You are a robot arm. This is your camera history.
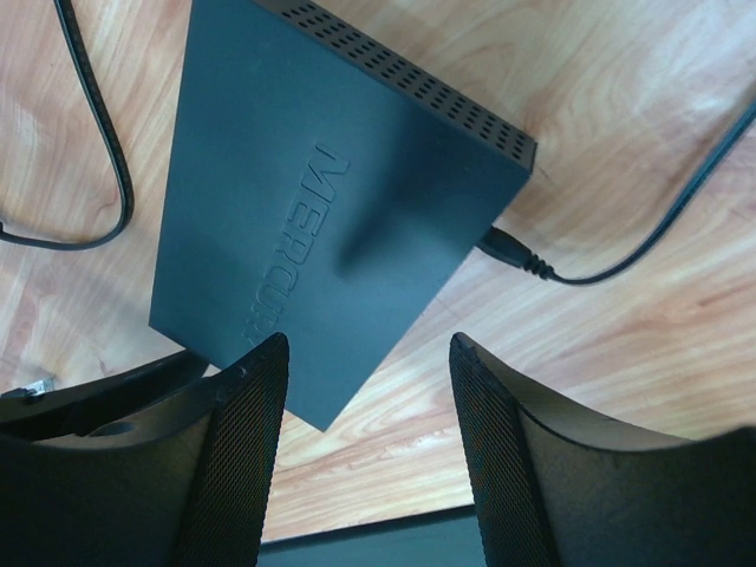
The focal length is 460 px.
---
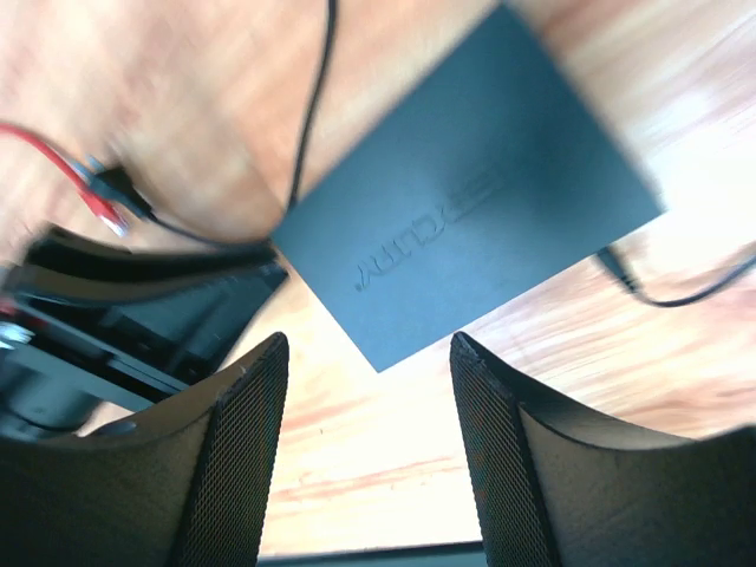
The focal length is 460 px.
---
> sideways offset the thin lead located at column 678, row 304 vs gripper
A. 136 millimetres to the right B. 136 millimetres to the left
A. 136 millimetres to the right
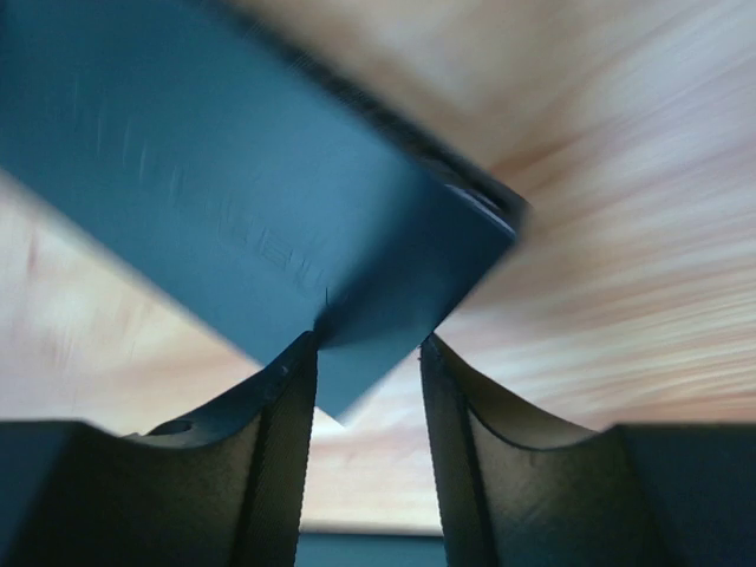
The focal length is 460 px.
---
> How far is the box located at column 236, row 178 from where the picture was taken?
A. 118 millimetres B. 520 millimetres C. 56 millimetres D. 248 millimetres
A. 118 millimetres
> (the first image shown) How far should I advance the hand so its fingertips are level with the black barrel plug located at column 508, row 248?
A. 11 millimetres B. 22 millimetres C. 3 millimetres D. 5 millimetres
B. 22 millimetres
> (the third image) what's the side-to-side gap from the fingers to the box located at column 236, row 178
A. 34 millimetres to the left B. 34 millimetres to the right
A. 34 millimetres to the left
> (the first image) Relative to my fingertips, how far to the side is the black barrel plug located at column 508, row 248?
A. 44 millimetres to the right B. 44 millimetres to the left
A. 44 millimetres to the right
